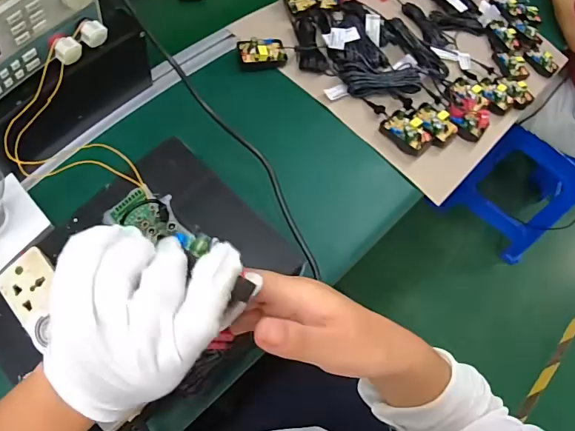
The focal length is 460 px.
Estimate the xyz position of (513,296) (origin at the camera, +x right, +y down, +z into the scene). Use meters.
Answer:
(0.719, 0.239, 1.306)

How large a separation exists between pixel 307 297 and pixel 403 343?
8.1cm

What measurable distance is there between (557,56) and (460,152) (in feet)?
1.153

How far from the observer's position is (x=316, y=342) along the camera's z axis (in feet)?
0.781

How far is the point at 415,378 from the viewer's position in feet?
1.005

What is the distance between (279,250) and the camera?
42.2 cm

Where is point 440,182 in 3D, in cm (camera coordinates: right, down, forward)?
(17.7, -4.1, 51.2)

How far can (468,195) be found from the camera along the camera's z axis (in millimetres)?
1279

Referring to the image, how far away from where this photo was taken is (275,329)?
21.9cm

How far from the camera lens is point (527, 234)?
1305mm

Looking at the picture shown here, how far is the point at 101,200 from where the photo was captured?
42.2cm

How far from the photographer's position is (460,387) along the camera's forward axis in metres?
0.341

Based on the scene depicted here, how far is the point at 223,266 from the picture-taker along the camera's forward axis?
0.205 meters

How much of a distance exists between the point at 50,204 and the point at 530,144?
1.103 metres

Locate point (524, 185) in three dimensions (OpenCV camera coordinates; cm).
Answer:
(103.4, -15.7, 181.3)
